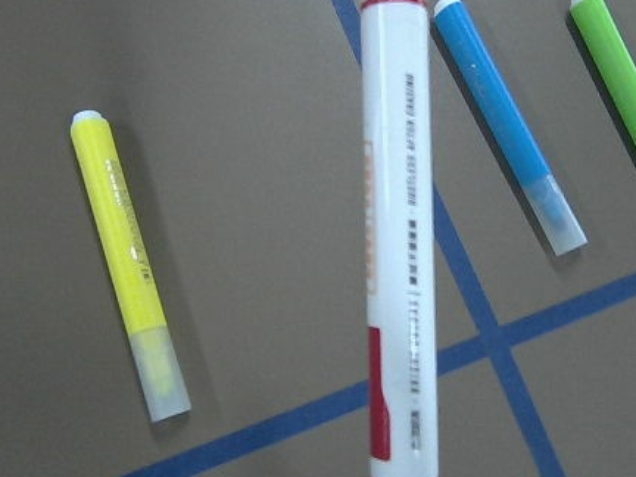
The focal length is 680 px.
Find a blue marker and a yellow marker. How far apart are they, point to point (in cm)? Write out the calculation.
Blue marker: at (452, 19), depth ≈ 34.3 cm
Yellow marker: at (131, 277), depth ≈ 29.5 cm
Offset in the image plane ≈ 19.1 cm
Depth offset = 34.3 - 29.5 = 4.8 cm
Distance = √(offset in the image plane² + depth offset²) = √(19.1² + 4.8²) = 19.7 cm
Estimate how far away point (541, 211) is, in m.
0.330
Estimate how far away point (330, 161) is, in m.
0.330
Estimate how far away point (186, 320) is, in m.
0.300
